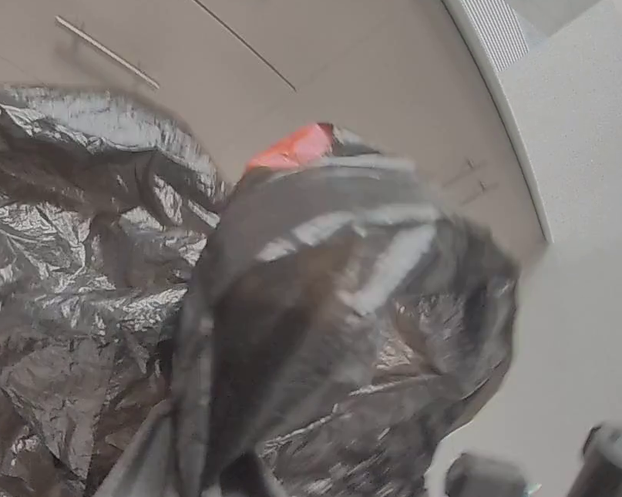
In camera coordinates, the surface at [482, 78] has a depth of 55.2 cm.
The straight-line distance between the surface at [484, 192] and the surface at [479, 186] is 2.6 cm.
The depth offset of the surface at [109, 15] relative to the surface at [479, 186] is -40.1 cm.
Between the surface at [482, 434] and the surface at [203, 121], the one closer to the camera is the surface at [203, 121].
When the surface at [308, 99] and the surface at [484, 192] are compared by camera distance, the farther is the surface at [484, 192].
